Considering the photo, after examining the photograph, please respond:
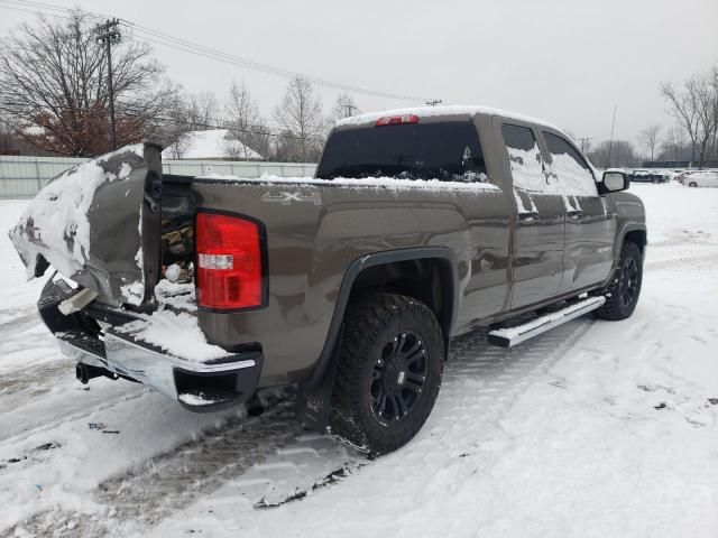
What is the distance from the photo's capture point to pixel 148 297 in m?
2.08

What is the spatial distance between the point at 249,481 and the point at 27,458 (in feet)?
3.96

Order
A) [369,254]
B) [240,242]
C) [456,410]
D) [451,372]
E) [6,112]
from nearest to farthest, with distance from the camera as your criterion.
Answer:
[240,242], [369,254], [456,410], [451,372], [6,112]

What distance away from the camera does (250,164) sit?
34938mm

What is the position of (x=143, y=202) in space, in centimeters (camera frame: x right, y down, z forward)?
(-84, -26, 197)

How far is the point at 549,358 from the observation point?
4324mm

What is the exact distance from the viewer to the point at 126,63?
133 ft

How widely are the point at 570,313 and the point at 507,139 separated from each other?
1.64m

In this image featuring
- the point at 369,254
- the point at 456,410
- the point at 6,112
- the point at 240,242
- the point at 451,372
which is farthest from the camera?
the point at 6,112

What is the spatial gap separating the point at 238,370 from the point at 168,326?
371mm

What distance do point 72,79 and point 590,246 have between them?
44440 mm

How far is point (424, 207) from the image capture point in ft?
9.27

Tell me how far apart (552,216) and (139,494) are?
130 inches

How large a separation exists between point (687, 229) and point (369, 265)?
15541 millimetres

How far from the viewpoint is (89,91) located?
40312 mm

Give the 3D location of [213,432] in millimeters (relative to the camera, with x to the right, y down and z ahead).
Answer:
(-858, 964, 3010)

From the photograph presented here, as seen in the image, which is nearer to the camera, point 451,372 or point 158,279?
point 158,279

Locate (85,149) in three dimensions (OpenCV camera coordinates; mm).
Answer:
(-19137, -8370, 35719)

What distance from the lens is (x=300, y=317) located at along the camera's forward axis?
2.25 m

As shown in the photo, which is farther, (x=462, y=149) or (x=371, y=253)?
(x=462, y=149)

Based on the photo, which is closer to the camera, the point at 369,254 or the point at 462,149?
the point at 369,254

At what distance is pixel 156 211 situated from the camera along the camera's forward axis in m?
2.00

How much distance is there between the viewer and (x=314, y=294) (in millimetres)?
2281
